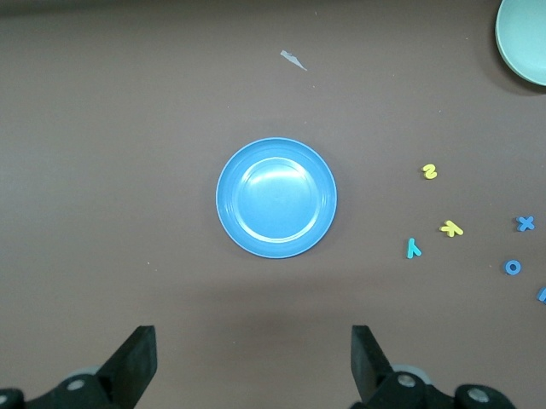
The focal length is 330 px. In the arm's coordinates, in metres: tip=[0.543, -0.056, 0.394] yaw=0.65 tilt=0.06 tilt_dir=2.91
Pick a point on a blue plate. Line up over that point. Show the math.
Blue plate: at (275, 189)
Going straight down, the gripper lands at: (279, 235)
Error right in the picture ~ -0.003 m
Error up in the picture ~ 0.078 m
Picture right, in the arm's axes = (cos(yaw), sin(yaw)) = (cos(0.65), sin(0.65)) = (0.796, 0.605)
Picture up, in the arm's axes = (-sin(yaw), cos(yaw)) = (-0.605, 0.796)
Move = error right * picture right + error up * picture up = -0.003 * (0.796, 0.605) + 0.078 * (-0.605, 0.796) = (-0.050, 0.060) m
Target = tip + move = (0.543, -0.056) + (-0.050, 0.060) = (0.493, 0.004) m
Length of the move = sqrt((-0.050)**2 + 0.060**2) = 0.078 m
Already lined up (within 0.02 m)? 0.078 >= 0.02, so no
